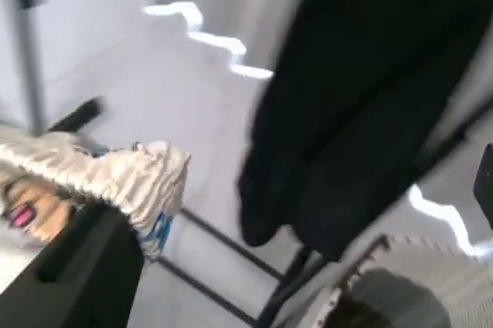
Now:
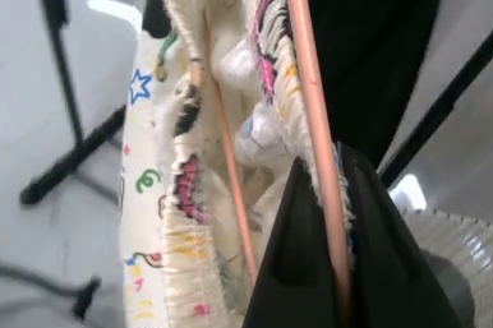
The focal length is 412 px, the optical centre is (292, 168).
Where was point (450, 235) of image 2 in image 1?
[438, 263]
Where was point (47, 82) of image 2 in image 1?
[13, 62]
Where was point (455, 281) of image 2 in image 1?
[437, 309]
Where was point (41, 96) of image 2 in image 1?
[5, 76]
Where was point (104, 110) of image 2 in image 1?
[75, 98]
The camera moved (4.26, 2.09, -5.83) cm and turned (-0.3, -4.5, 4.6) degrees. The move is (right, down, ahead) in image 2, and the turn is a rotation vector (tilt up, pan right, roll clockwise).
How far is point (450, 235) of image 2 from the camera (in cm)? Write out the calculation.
Match in image 1: (438, 263)
Lens distortion: small
Corrected for the turn = (438, 263) rotated by (0.3, 4.5, -4.6) degrees = (483, 250)
Parallax in x = 483 − 450 = 33 px
Pixels from centre = 483 − 292 = 191 px
Depth = (focal length × move right − pixels from centre × move ahead) ÷ parallax = (412 × 4.26 − 191 × (-5.83)) ÷ 33 = (1755.12 − (-1113.53)) ÷ 33 = 2868.65 ÷ 33 = 86.9 cm
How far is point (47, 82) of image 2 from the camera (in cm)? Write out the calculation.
Match in image 1: (13, 62)
Lens distortion: small
Corrected for the turn = (13, 62) rotated by (0.3, 4.5, -4.6) degrees = (50, 85)
Parallax in x = 50 − 47 = 3 px, too small to triangulate
Depth by eye ≈ 124.8 cm
